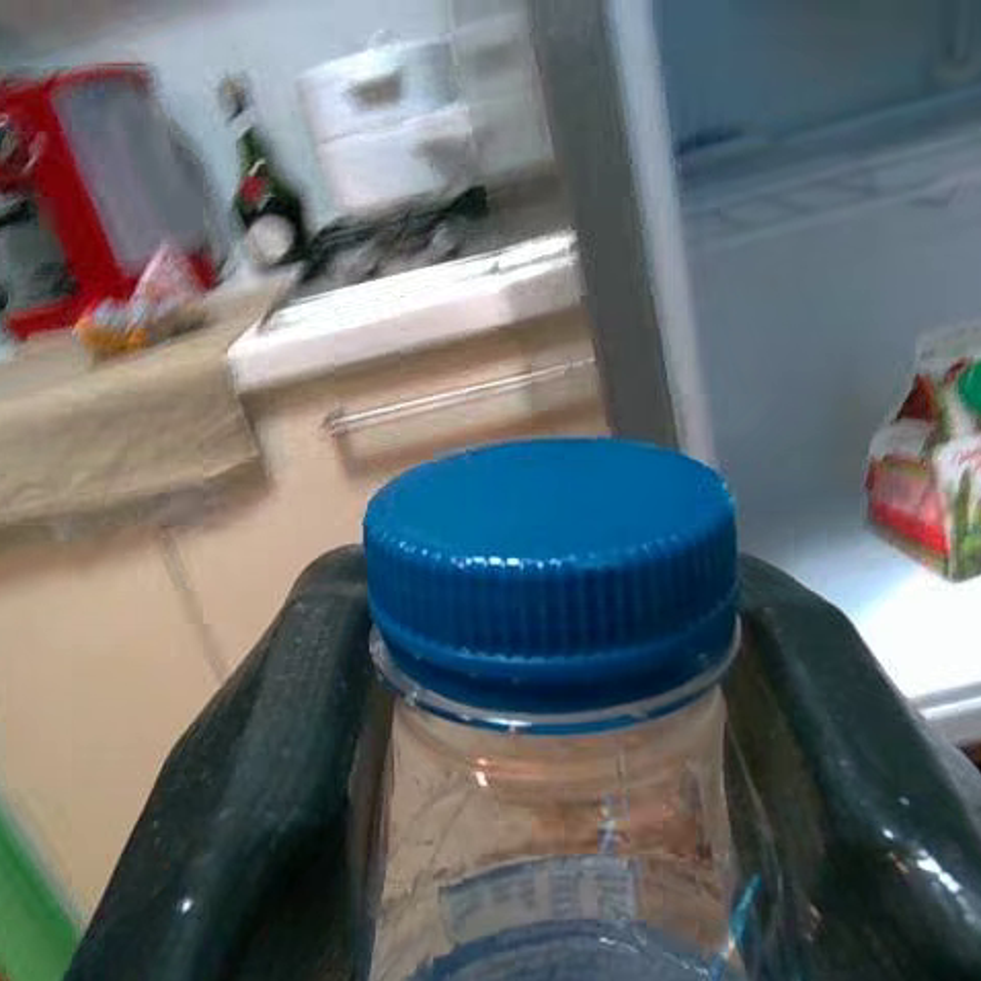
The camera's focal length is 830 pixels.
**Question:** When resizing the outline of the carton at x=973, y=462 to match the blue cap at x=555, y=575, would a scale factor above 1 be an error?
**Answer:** yes

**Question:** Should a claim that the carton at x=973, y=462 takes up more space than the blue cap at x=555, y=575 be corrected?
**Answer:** no

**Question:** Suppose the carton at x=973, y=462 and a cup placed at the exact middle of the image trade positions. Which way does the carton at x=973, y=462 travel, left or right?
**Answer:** left

